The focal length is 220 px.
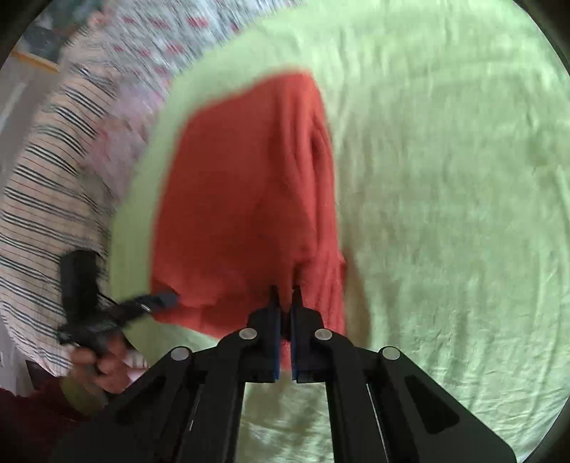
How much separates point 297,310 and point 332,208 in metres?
0.078

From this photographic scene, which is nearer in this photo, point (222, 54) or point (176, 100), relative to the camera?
point (222, 54)

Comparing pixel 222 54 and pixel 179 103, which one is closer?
pixel 222 54

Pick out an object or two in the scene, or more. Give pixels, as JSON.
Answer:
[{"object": "striped blanket", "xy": [46, 185]}]

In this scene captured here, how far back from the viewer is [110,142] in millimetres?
480

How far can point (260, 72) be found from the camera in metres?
0.264

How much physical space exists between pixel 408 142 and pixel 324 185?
0.083m

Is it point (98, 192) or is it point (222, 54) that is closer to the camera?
point (222, 54)

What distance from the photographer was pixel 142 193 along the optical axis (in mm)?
454

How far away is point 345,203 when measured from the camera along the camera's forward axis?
169 mm

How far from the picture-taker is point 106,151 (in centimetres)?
48.1

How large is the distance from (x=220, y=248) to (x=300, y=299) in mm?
93

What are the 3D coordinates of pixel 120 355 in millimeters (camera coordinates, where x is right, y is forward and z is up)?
(-200, 184, -149)

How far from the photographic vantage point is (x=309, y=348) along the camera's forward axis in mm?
75

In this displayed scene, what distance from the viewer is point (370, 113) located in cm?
17.7

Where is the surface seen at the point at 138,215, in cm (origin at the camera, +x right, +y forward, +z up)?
(-33.8, 43.2, 4.5)

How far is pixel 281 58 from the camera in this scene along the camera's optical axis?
244 mm

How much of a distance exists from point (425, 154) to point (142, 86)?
78.3 centimetres
